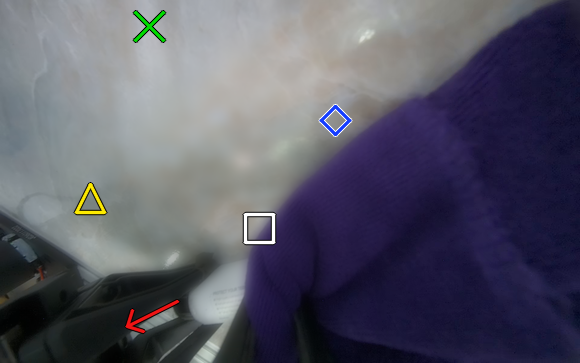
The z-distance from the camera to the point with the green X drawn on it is 10.0 centimeters.
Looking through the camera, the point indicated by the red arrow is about 11.2 centimeters away.
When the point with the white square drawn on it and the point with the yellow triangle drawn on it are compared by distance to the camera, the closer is the point with the white square drawn on it.
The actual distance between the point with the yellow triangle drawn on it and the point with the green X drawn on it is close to 15.8 centimeters.
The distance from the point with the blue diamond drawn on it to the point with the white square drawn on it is 7.3 centimeters.
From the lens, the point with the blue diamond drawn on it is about 8.6 centimeters away.
